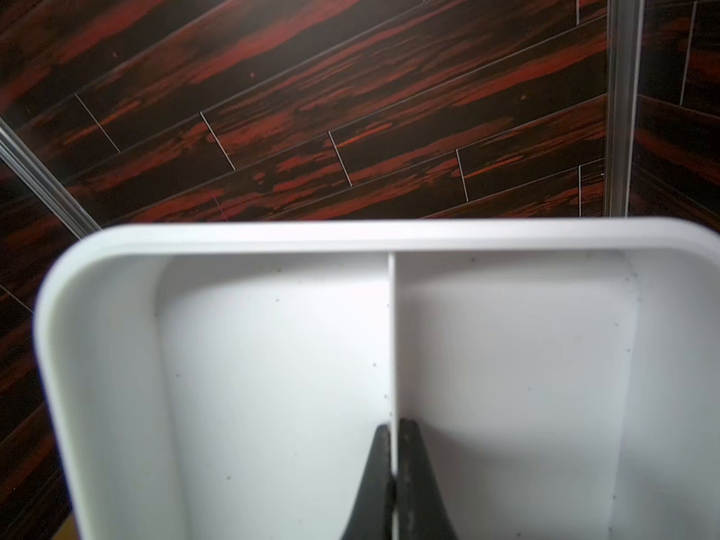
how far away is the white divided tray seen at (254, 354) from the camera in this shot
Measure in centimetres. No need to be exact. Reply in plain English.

I'd estimate 10 cm.

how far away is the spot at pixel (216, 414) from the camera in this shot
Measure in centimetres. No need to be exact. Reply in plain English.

I'd estimate 10 cm.

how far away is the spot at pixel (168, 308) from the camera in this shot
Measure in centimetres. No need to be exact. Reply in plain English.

I'd estimate 9 cm.

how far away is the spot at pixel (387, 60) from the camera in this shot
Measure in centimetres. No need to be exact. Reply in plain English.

I'd estimate 52 cm.

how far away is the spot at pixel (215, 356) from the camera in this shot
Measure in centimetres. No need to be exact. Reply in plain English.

I'd estimate 10 cm.

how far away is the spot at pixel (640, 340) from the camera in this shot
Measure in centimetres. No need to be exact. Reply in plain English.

I'd estimate 8 cm.

